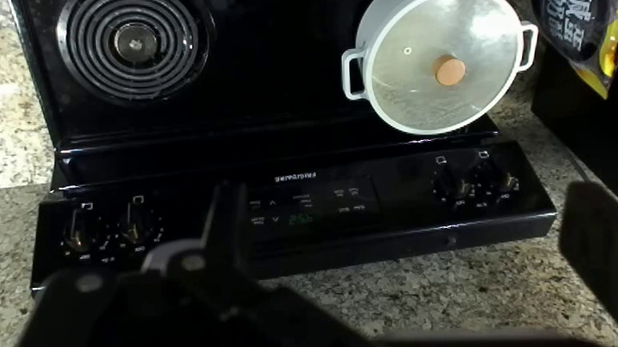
- distance between pixel 100,263 and pixel 524,106 (centimetres): 83.8
- pixel 100,263 z-depth (centimetres): 77.7
- depth reading for pixel 524,106 (centimetres): 116.2
- farthest of pixel 372,89 and pixel 547,181: pixel 547,181
- distance from pixel 55,154 to pixel 1,117 (centimetres): 11.6
